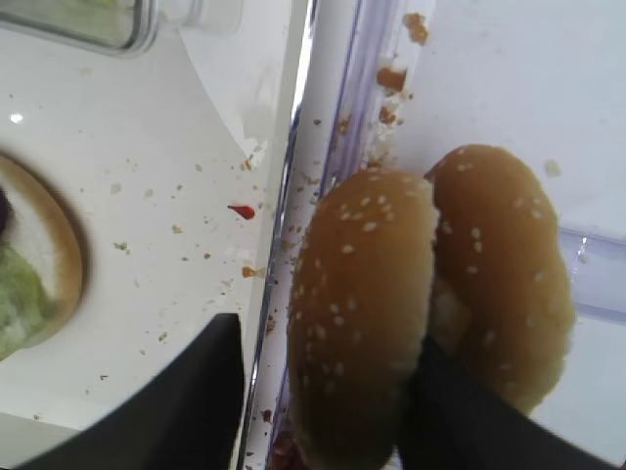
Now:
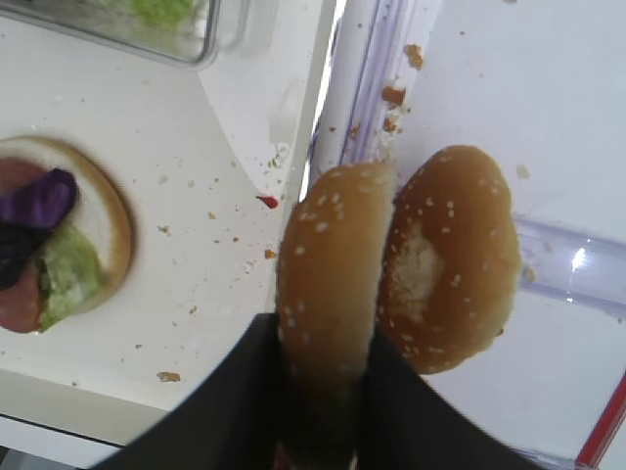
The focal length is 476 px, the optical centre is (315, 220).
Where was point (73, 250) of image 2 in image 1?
[12, 277]
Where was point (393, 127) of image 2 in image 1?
[392, 118]
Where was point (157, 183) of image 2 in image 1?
[109, 193]
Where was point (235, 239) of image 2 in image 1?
[206, 255]
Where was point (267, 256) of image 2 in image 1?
[245, 274]
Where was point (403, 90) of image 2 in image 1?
[403, 72]
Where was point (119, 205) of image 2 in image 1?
[63, 221]
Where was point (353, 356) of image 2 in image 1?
on the gripper
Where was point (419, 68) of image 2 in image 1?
[422, 43]
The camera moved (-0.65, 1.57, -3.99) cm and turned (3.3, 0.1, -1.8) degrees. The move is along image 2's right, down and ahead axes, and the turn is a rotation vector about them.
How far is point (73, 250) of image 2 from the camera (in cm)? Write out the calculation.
Match in image 1: (12, 277)
Lens distortion: small
Without the rotation = (12, 277) rotated by (-3.3, -0.1, 1.8) degrees = (6, 295)
Shift in x = 6 - 73 = -67 px
Pixels from centre = 6 - 315 = -309 px
Depth = (focal length × move right - pixels from centre × move ahead) / shift = (476 × (-0.65) - (-309) × (-3.99)) / (-67) = (-309.4 - 1232.91) / (-67) = -1542.31 / (-67) = 23.0 cm
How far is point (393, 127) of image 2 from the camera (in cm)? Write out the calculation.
Match in image 1: (392, 118)
Lens distortion: small
Without the rotation = (392, 118) rotated by (-3.3, -0.1, 1.8) degrees = (393, 149)
Shift in y = 149 - 127 = 22 px
Pixels from centre = 149 - 220 = -71 px
Depth = (focal length × move down - pixels from centre × move ahead) / shift = (476 × 1.57 - (-71) × (-3.99)) / 22 = (747.32 - 283.29) / 22 = 464.03 / 22 = 21.1 cm
